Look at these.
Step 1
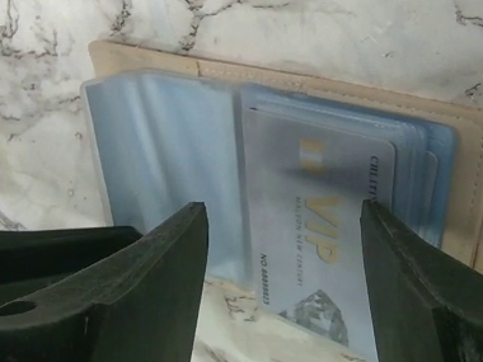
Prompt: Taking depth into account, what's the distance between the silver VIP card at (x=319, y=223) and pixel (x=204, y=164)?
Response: 2.0 inches

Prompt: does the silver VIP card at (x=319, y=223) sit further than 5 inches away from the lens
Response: Yes

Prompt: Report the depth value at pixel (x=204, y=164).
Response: 7.5 inches

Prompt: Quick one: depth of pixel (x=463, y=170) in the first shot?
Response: 5.4 inches

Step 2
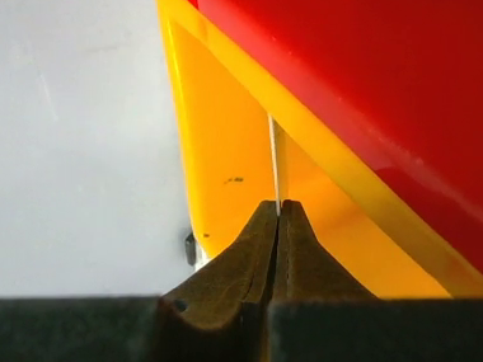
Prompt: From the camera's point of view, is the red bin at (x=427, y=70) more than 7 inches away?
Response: No

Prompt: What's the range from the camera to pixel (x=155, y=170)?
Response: 20.8 inches

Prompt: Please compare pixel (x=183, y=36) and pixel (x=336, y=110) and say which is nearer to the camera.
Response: Pixel (x=336, y=110)

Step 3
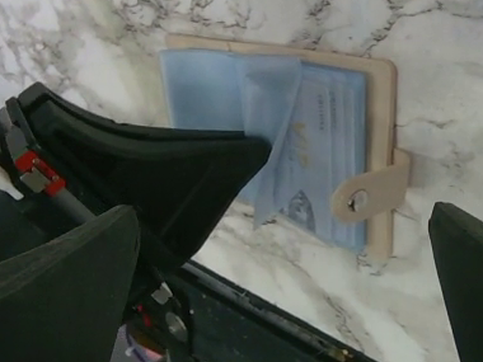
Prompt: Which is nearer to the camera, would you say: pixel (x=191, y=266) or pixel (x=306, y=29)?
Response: Pixel (x=306, y=29)

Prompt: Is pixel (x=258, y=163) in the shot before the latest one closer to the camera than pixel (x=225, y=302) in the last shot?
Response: Yes

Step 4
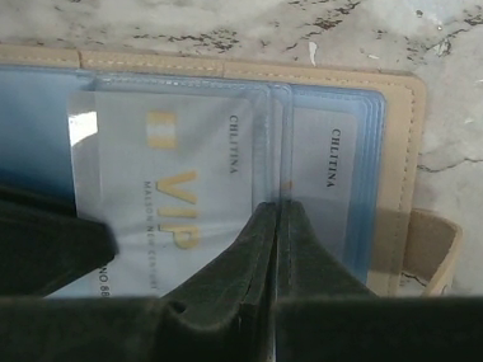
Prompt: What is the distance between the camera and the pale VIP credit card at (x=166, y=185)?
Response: 6.2 inches

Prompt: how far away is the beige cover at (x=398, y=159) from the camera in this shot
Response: 5.7 inches

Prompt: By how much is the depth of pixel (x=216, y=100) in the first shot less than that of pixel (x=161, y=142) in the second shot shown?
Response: 12.8 inches

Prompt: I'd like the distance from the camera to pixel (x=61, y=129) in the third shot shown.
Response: 8.0 inches

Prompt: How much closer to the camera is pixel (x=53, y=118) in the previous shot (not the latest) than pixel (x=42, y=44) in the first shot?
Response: 1.4 inches

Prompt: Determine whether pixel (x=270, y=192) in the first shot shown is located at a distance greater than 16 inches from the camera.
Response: No

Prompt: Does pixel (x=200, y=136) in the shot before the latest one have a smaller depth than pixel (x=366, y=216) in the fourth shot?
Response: No

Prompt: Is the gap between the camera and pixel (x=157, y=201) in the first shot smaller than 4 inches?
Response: No

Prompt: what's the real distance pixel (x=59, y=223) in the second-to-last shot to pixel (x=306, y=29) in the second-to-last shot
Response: 5.5 inches

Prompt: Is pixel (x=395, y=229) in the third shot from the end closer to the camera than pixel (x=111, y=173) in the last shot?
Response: Yes

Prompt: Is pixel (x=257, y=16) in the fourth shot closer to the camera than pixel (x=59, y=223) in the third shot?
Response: Yes

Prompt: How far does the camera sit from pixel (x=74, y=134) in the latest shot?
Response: 6.2 inches

